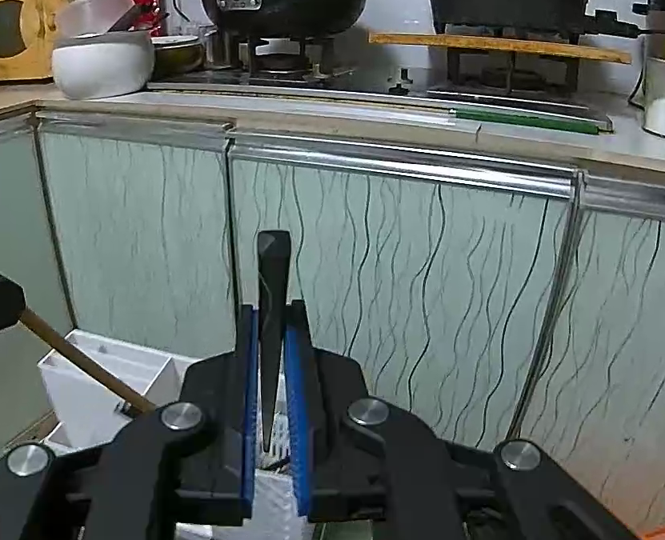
Of the point at <12, 223> and the point at <382, 52>, the more distant from the viewpoint is the point at <382, 52>.
The distance separating the point at <508, 283> and the point at <582, 333> is roughly 11.4 centimetres.
From where the picture was taken, the point at <502, 354> is about 60.9 centimetres away.
